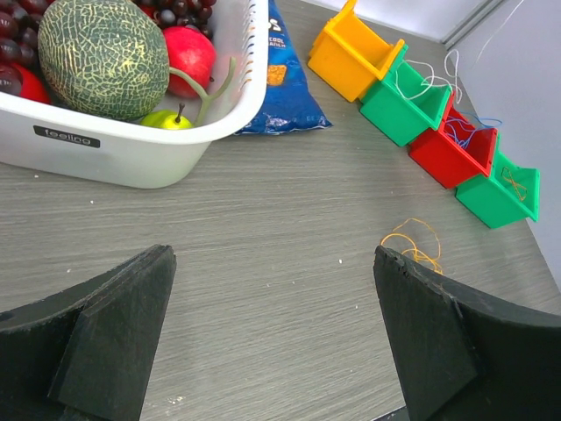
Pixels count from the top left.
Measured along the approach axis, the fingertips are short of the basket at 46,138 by 138 millimetres.
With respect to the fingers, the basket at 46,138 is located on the left.
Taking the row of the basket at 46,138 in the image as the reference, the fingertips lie below it.
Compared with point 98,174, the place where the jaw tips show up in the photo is lower.
